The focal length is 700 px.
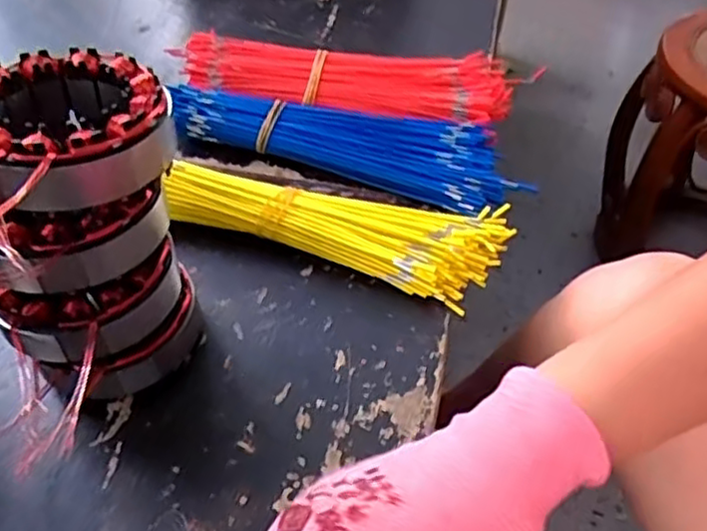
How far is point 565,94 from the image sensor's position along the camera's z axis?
4.965 ft

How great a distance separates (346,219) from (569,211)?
0.880 m

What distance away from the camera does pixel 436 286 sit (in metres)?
0.409

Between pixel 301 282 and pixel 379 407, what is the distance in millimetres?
100

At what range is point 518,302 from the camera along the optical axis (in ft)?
3.731

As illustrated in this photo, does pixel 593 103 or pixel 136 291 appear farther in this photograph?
pixel 593 103

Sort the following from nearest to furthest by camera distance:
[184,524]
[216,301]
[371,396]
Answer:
1. [184,524]
2. [371,396]
3. [216,301]

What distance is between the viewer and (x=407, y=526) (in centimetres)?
21.6

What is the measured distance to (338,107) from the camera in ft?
1.687

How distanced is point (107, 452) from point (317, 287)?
0.147 metres

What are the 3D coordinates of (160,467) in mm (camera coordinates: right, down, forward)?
(-95, 99, 346)

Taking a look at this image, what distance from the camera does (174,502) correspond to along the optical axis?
33.3cm

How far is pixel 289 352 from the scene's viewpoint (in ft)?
1.285

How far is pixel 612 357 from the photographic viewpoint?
26.1 centimetres

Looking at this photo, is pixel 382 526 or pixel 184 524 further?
pixel 184 524

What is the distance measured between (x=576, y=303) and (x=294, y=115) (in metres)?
0.242

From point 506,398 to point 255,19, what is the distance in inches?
20.12

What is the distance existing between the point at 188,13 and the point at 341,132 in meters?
0.275

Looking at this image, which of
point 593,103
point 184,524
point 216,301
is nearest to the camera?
point 184,524

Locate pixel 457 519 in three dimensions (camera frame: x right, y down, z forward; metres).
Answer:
(0.033, 0.079, 0.217)

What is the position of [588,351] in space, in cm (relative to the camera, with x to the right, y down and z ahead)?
(9.2, 3.4, 27.0)

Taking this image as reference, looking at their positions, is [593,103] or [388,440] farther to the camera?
[593,103]

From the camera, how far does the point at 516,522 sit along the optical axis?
22.2cm
